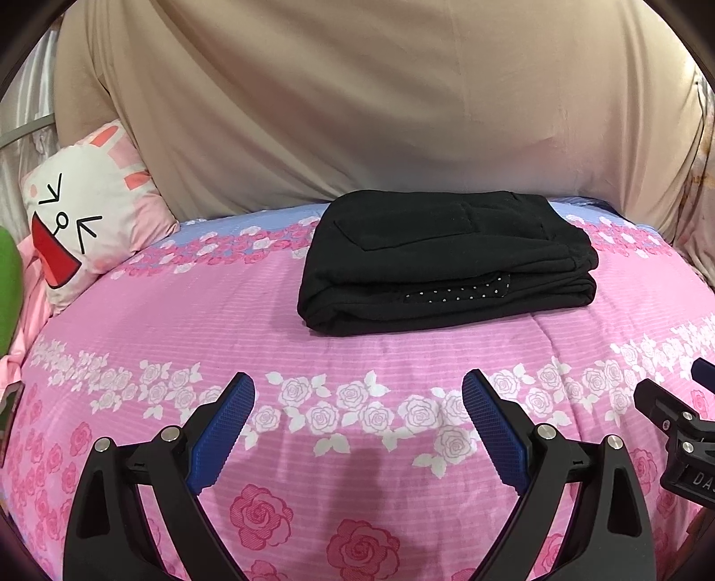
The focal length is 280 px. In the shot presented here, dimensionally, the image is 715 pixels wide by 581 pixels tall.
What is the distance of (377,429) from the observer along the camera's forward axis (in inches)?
6.68

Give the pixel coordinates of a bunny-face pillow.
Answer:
[85, 214]

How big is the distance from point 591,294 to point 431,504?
27.1cm

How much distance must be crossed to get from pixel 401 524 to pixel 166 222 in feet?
2.372

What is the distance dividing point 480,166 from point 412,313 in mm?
370

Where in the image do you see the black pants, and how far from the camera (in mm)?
[447, 259], 218 mm

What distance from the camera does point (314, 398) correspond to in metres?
0.193

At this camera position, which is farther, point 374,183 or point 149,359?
point 374,183

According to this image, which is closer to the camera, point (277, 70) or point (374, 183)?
point (277, 70)

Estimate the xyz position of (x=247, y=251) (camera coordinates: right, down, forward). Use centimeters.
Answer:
(-17.2, -7.7, 40.4)

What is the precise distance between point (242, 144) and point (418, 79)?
33.2 cm

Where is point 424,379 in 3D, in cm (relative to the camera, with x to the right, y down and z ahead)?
(5.0, 5.8, 19.8)

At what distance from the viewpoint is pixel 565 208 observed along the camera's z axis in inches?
17.56

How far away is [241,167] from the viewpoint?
47.4cm

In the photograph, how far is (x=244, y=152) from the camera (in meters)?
0.445

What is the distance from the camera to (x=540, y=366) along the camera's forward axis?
0.622ft

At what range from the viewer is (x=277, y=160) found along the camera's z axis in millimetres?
460

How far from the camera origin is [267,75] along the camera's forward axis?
0.939 ft

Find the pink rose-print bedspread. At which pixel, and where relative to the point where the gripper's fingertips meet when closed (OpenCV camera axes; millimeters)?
(178, 313), offset (-222, -20, 161)

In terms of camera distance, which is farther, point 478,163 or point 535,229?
point 478,163
